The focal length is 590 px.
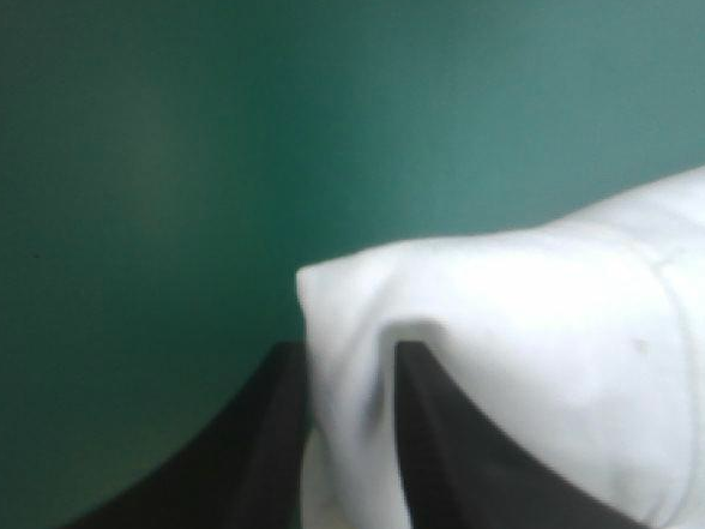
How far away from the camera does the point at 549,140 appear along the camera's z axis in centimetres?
21.8

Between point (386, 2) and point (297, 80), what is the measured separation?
4.8cm

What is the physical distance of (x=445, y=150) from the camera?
0.731 feet

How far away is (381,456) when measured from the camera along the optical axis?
0.14 metres

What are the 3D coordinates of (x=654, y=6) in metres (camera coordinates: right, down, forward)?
(0.113, -0.097, 0.220)

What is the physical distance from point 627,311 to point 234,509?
0.12 meters

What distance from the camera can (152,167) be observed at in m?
0.24

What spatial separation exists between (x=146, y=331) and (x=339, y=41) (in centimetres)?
13.7

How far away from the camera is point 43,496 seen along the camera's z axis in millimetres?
222

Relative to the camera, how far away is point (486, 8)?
0.752 ft

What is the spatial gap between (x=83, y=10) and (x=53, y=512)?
0.662 feet

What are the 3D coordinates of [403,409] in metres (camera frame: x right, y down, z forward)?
(0.008, 0.022, 0.092)

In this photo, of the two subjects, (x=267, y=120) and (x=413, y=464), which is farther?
(x=267, y=120)

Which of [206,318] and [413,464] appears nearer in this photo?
[413,464]

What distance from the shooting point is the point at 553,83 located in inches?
8.70

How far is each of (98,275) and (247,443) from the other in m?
0.18

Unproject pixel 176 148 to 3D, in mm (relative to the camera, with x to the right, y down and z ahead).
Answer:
(-71, -47, 238)

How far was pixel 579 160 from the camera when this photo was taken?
21.5 cm

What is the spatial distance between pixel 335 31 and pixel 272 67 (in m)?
0.03

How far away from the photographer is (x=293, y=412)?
90mm

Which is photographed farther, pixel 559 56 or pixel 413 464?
pixel 559 56
